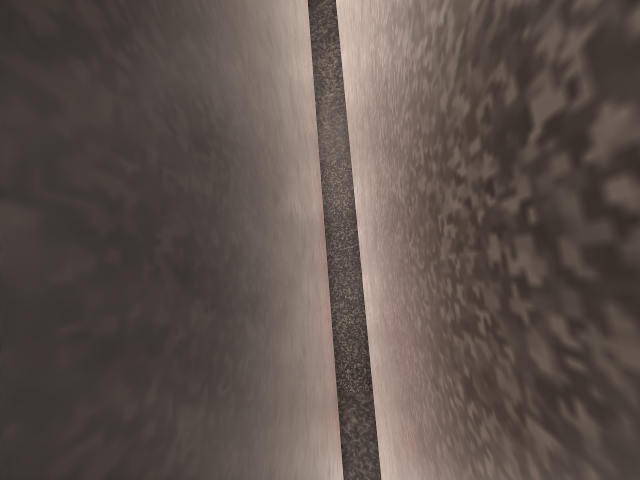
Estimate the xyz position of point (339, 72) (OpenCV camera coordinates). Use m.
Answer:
(0.066, -0.565, 0.770)

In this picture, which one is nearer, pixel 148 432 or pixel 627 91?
pixel 627 91

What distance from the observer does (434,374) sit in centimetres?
12.8

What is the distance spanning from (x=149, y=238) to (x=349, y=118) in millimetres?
674

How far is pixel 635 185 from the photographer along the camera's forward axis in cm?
3.4

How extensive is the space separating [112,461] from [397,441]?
332 millimetres

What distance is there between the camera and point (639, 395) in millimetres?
36

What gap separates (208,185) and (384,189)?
170 mm

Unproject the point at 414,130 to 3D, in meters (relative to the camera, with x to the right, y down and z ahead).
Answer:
(0.052, -0.060, 0.126)

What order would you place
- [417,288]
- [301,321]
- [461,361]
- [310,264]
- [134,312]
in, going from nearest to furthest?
[134,312] → [461,361] → [417,288] → [301,321] → [310,264]

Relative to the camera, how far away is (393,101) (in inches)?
6.46

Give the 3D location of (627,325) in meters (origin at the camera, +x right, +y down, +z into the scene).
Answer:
(0.049, 0.014, 0.036)

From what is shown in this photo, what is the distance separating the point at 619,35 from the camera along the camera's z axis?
34mm

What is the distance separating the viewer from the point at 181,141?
0.277 feet

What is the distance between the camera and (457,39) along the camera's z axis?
77 mm

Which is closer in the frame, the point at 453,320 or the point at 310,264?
the point at 453,320

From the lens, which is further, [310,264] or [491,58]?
[310,264]

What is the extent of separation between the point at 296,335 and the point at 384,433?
1.164ft

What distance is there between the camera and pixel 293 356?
0.703ft

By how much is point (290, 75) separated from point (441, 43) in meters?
0.30

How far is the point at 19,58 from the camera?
0.04 meters

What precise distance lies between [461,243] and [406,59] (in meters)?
0.11

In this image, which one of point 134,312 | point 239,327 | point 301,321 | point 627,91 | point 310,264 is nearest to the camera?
point 627,91
